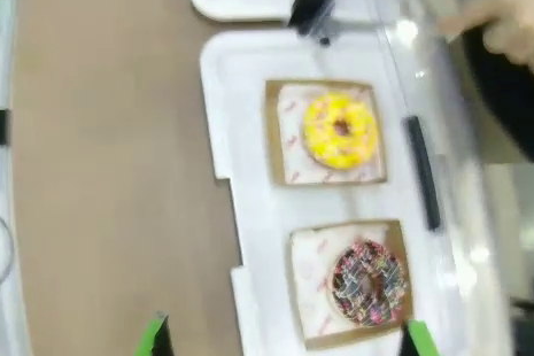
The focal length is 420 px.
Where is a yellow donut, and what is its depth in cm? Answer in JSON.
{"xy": [339, 124], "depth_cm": 48.2}
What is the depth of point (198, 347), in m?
0.440
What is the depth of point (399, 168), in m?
0.508
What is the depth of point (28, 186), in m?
0.418
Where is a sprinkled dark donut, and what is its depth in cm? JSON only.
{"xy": [370, 286], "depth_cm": 45.1}
